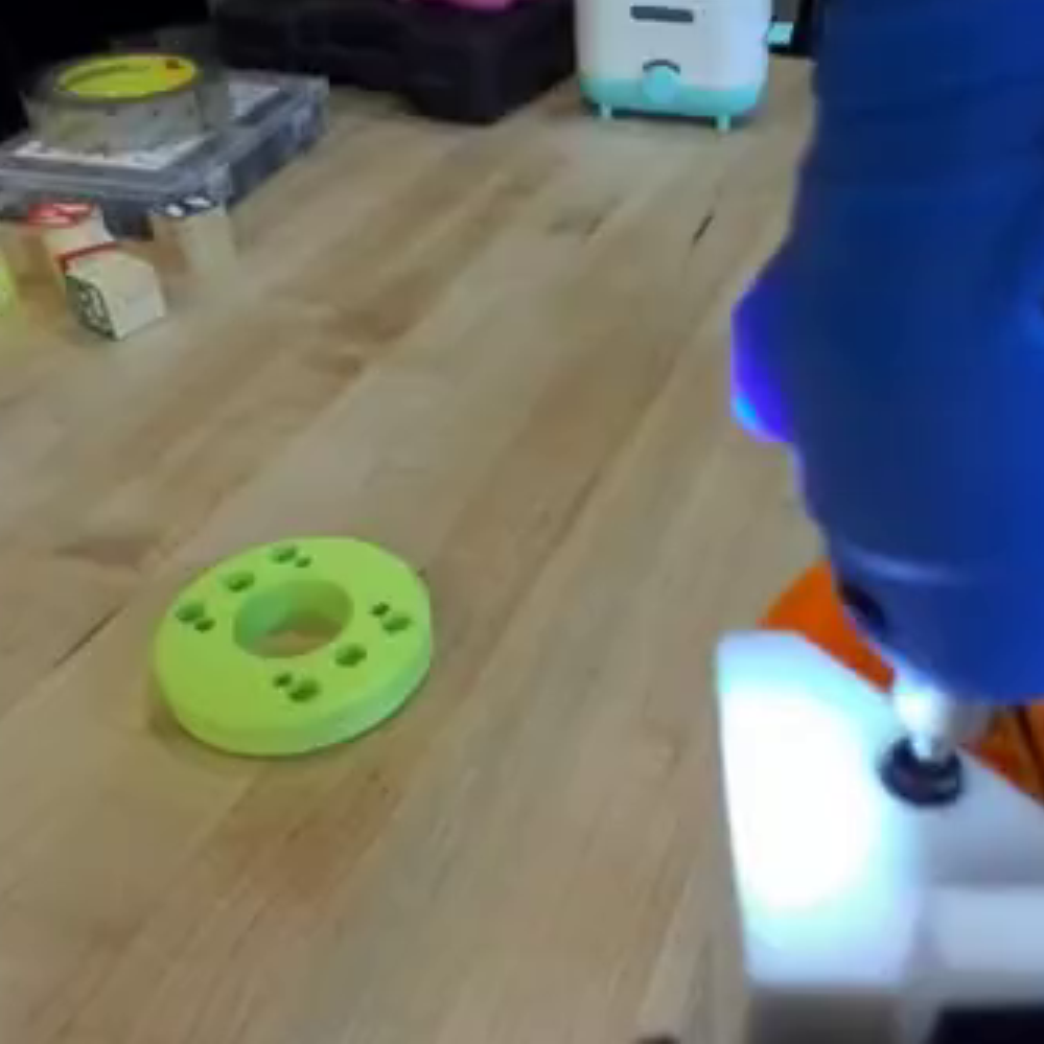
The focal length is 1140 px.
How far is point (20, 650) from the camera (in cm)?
39.3
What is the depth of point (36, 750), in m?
0.359
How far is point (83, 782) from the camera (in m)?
0.350
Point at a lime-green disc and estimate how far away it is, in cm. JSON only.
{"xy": [293, 641], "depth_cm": 39.2}
